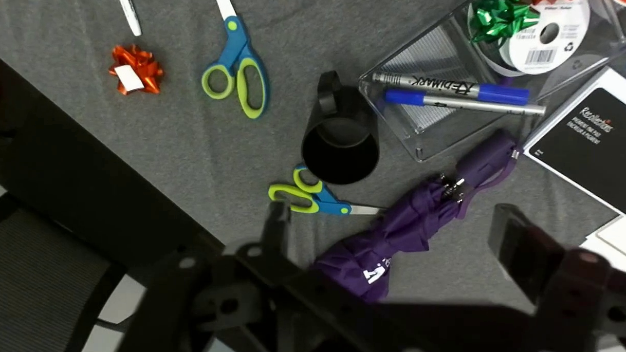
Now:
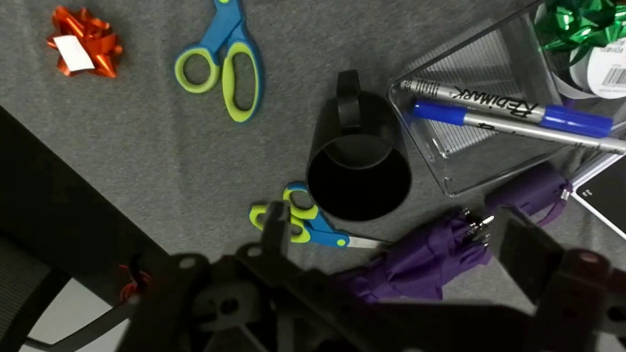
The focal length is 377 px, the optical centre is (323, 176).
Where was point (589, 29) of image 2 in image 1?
[501, 24]
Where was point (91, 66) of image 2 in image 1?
[142, 86]
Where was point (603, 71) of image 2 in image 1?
[523, 53]
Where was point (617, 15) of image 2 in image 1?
[515, 12]
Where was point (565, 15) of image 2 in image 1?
[485, 14]
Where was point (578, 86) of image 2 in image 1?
[510, 67]
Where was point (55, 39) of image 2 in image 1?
[115, 69]
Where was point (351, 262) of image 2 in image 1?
[356, 228]
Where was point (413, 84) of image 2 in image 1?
[381, 76]
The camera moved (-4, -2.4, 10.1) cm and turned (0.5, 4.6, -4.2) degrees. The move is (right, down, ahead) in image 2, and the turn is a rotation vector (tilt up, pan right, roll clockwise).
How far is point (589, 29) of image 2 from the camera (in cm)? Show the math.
Same point in image 1: (501, 24)
Lens distortion: small
Without the rotation = (501, 24) rotated by (-0.5, -4.6, 4.2) degrees = (475, 45)
Shift in x = 475 - 589 = -114 px
Pixels from centre = 475 - 323 = 152 px
Depth = (focal length * move right - pixels from centre * move ahead) / shift = (377 * (-4) - 152 * 10.1) / (-114) = (-1508 - 1535.2) / (-114) = -3043.2 / (-114) = 26.7 cm
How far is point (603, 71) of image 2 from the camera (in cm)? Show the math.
Same point in image 1: (523, 53)
Lens distortion: small
Without the rotation = (523, 53) rotated by (-0.5, -4.6, 4.2) degrees = (493, 75)
Shift in x = 493 - 603 = -110 px
Pixels from centre = 493 - 323 = 170 px
Depth = (focal length * move right - pixels from centre * move ahead) / shift = (377 * (-4) - 170 * 10.1) / (-110) = (-1508 - 1717) / (-110) = -3225 / (-110) = 29.3 cm
